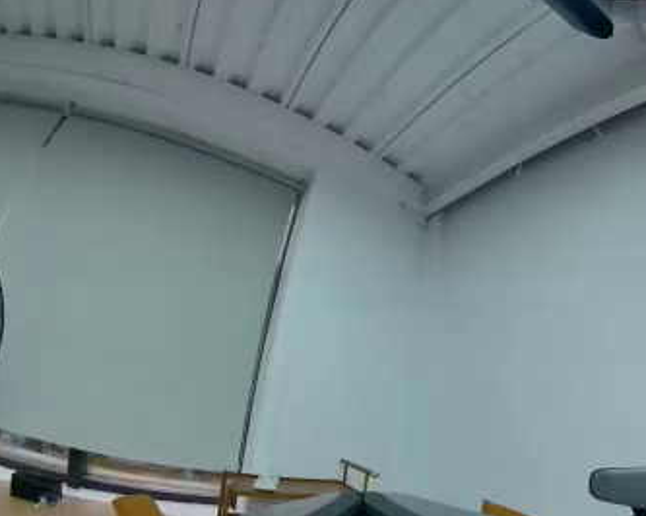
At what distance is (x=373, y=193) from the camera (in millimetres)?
2248

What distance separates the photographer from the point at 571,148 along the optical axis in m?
1.489

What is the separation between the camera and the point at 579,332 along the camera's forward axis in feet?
3.394

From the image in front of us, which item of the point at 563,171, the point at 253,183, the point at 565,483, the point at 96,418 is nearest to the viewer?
the point at 565,483

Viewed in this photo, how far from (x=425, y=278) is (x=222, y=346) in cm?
151.7

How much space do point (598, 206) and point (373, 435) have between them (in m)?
1.848

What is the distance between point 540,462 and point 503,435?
24.3 centimetres

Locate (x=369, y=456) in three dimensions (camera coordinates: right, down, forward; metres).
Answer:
(0.262, 1.184, 1.465)

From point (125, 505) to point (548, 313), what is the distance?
6.938 ft

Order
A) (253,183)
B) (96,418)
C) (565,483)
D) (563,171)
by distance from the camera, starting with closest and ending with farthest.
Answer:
(565,483) < (96,418) < (563,171) < (253,183)

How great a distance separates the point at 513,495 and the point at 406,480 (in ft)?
2.482

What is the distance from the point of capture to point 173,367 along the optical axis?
140.8 cm

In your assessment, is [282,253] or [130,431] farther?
[282,253]

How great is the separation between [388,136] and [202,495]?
262.4 cm

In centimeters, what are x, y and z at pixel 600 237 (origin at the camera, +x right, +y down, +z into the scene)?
(135.2, -20.1, 113.0)

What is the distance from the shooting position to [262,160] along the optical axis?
6.852 feet

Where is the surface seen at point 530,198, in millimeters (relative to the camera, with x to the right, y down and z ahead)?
(1269, -445, 1632)

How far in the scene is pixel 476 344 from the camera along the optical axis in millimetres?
1536

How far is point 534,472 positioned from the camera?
0.873m

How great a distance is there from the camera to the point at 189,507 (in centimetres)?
117.3

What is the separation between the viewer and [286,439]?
133.5 cm

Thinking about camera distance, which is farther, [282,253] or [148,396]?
[282,253]

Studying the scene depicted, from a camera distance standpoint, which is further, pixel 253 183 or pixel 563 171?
pixel 253 183
